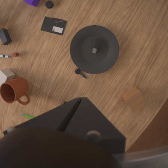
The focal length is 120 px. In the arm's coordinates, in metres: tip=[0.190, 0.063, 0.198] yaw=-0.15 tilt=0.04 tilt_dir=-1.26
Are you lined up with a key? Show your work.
Key: pixel (80, 72)
Spot straight below the gripper: (89, 70)
Gap right in the picture ≈ -0.032 m
Gap up in the picture ≈ -0.009 m
Picture right, in the arm's axes = (cos(yaw), sin(yaw)) = (cos(-0.15), sin(-0.15)) = (0.989, -0.149)
Picture up, in the arm's axes = (-sin(yaw), cos(yaw)) = (0.149, 0.989)
Move = gap right × picture right + gap up × picture up = -0.032 × (0.989, -0.149) + (-0.009) × (0.149, 0.989) = (-0.033, -0.004) m
New position = tip + move = (0.190, 0.063) + (-0.033, -0.004) = (0.157, 0.059) m
Length of the move = √((-0.033)² + (-0.004)²) = 0.033 m
Lined up (within 0.02 m)? 0.033 ≥ 0.02, so no
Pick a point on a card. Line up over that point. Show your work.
Card: pixel (53, 25)
Spot straight below the gripper: (89, 70)
Gap right in the picture ≈ -0.112 m
Gap up in the picture ≈ 0.159 m
Picture right, in the arm's axes = (cos(yaw), sin(yaw)) = (cos(-0.15), sin(-0.15)) = (0.989, -0.149)
Picture up, in the arm's axes = (-sin(yaw), cos(yaw)) = (0.149, 0.989)
Move = gap right × picture right + gap up × picture up = -0.112 × (0.989, -0.149) + 0.159 × (0.149, 0.989) = (-0.087, 0.174) m
New position = tip + move = (0.190, 0.063) + (-0.087, 0.174) = (0.103, 0.237) m
Length of the move = √((-0.087)² + 0.174²) = 0.195 m
Already lined up (within 0.02 m)? 0.195 ≥ 0.02, so no
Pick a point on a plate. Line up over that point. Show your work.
Plate: pixel (86, 49)
Spot straight below the gripper: (89, 70)
Gap right in the picture ≈ -0.007 m
Gap up in the picture ≈ 0.067 m
Picture right, in the arm's axes = (cos(yaw), sin(yaw)) = (cos(-0.15), sin(-0.15)) = (0.989, -0.149)
Picture up, in the arm's axes = (-sin(yaw), cos(yaw)) = (0.149, 0.989)
Move = gap right × picture right + gap up × picture up = -0.007 × (0.989, -0.149) + 0.067 × (0.149, 0.989) = (0.003, 0.067) m
New position = tip + move = (0.190, 0.063) + (0.003, 0.067) = (0.193, 0.130) m
Length of the move = √(0.003² + 0.067²) = 0.067 m
Already lined up (within 0.02 m)? 0.067 ≥ 0.02, so no
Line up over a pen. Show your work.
Pen: pixel (27, 116)
Spot straight below the gripper: (89, 70)
Gap right in the picture ≈ -0.264 m
Gap up in the picture ≈ -0.170 m
Picture right, in the arm's axes = (cos(yaw), sin(yaw)) = (cos(-0.15), sin(-0.15)) = (0.989, -0.149)
Picture up, in the arm's axes = (-sin(yaw), cos(yaw)) = (0.149, 0.989)
Move = gap right × picture right + gap up × picture up = -0.264 × (0.989, -0.149) + (-0.170) × (0.149, 0.989) = (-0.286, -0.129) m
New position = tip + move = (0.190, 0.063) + (-0.286, -0.129) = (-0.096, -0.066) m
Length of the move = √((-0.286)² + (-0.129)²) = 0.314 m
Already lined up (within 0.02 m)? 0.314 ≥ 0.02, so no
